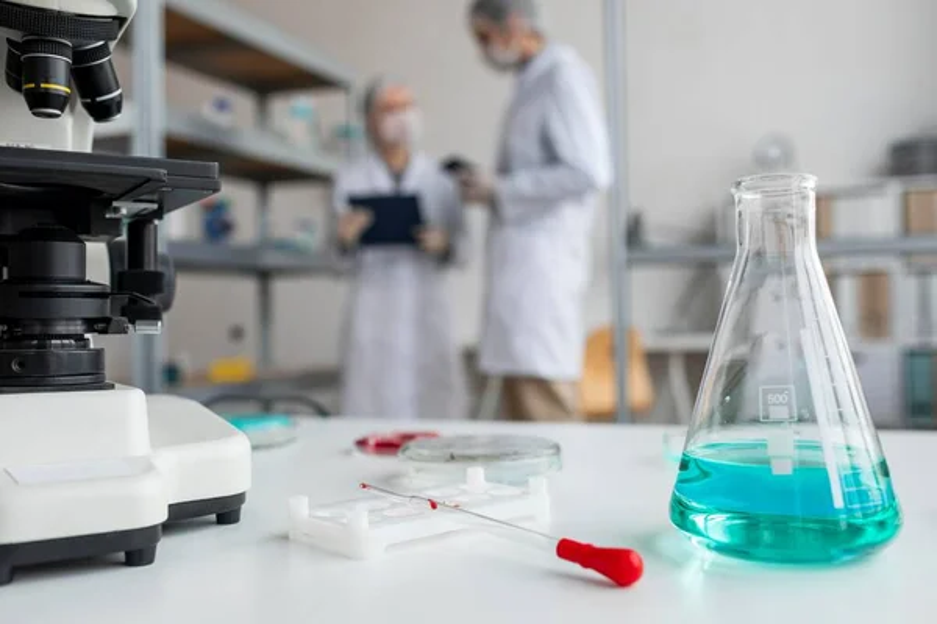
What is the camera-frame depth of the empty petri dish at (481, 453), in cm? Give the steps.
Edge pixels: (400, 458), (562, 458)
Actual size across the line of sight ≈ 9.4 cm
Apparent size = 562 - 400 = 162 px
Focal length ≈ 870 px
Depth = focal length * actual size / apparent size = 870 * 9.4 / 162 = 50.5 cm
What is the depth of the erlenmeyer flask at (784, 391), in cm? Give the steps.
Edge pixels: (736, 181), (836, 562)
Actual size across the line of sight ≈ 16.5 cm
Apparent size = sqrt((836 - 736)^2 + (562 - 181)^2) = 394 px
Depth = focal length * actual size / apparent size = 870 * 16.5 / 394 = 36.4 cm
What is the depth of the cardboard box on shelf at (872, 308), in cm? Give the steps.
Edge pixels: (874, 270), (874, 339)
Actual size across the line of sight ≈ 24.3 cm
Apparent size = 339 - 270 = 69 px
Depth = focal length * actual size / apparent size = 870 * 24.3 / 69 = 306.4 cm
